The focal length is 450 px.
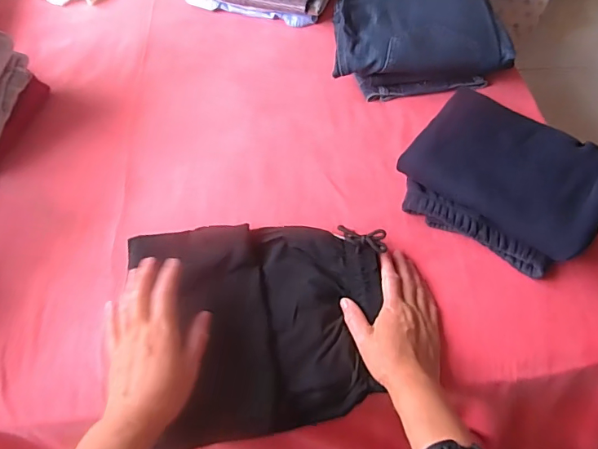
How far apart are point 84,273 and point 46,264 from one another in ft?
0.167

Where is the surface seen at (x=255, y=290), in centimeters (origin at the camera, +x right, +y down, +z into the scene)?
(-4.8, 7.3, 55.9)

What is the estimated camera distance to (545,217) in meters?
0.528

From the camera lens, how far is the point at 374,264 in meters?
0.557

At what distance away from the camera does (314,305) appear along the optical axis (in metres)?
0.541

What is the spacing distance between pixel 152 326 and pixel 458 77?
1.885ft

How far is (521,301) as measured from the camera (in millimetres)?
553

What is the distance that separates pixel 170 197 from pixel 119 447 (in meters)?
0.311

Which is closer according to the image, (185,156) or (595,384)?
(595,384)

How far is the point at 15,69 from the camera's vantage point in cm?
66.6

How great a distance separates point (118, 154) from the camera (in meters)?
0.671

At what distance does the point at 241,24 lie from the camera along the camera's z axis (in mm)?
820

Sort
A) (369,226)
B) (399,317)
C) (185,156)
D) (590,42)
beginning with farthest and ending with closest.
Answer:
1. (590,42)
2. (185,156)
3. (369,226)
4. (399,317)

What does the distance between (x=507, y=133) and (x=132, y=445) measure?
1.778 ft

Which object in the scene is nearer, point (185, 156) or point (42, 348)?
point (42, 348)

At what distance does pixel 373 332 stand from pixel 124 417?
24.8cm

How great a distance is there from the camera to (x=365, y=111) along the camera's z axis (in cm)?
71.3

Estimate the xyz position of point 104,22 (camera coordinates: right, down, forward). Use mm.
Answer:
(-353, -371, 810)

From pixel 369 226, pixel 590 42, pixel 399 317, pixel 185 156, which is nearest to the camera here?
pixel 399 317

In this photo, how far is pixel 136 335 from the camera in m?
0.473

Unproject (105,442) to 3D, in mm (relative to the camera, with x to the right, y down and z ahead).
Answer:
(-155, 173, 415)

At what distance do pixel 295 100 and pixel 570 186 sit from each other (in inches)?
16.86

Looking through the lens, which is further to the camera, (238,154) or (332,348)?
(238,154)
